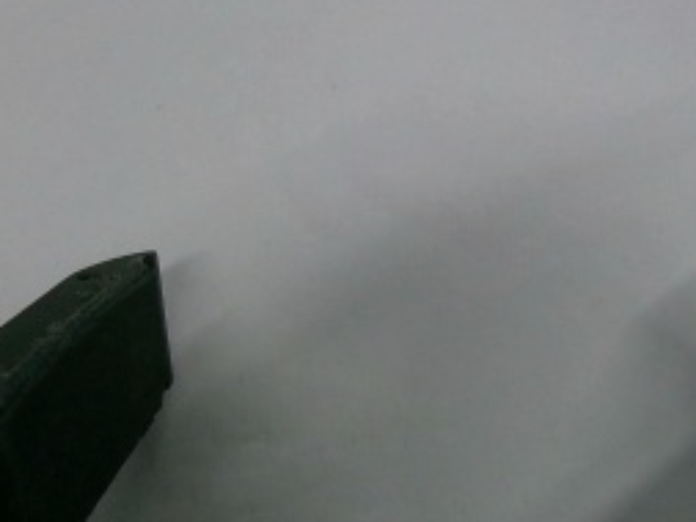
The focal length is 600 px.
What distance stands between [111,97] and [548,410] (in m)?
0.109

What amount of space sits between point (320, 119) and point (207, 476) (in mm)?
71

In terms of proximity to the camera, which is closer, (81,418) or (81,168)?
(81,418)

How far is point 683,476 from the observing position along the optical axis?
0.300 ft

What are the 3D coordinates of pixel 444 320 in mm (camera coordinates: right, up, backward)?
(17, -10, -105)

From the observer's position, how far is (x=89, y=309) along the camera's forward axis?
0.073 m

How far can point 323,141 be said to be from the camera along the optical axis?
12.3cm

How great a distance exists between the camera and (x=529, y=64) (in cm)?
12.7

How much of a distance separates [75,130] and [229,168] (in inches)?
1.39

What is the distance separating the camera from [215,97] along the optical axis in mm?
129

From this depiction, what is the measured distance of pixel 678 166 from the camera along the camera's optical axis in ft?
0.372

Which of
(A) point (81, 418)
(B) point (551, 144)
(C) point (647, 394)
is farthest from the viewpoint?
(B) point (551, 144)

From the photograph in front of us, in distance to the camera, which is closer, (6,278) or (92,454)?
(92,454)

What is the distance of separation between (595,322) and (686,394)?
18mm

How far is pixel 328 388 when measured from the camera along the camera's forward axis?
0.336 ft

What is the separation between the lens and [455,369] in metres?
0.102

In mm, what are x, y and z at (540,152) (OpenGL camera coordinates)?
(39, 22, -117)

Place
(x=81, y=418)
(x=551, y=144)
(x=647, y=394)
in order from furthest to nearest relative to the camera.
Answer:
(x=551, y=144) → (x=647, y=394) → (x=81, y=418)

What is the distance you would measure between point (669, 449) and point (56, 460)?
0.087 m

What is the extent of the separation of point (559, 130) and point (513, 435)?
2.44 inches

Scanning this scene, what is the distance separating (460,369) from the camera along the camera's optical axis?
10.1 cm

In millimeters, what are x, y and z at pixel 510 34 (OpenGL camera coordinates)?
(37, 51, -131)
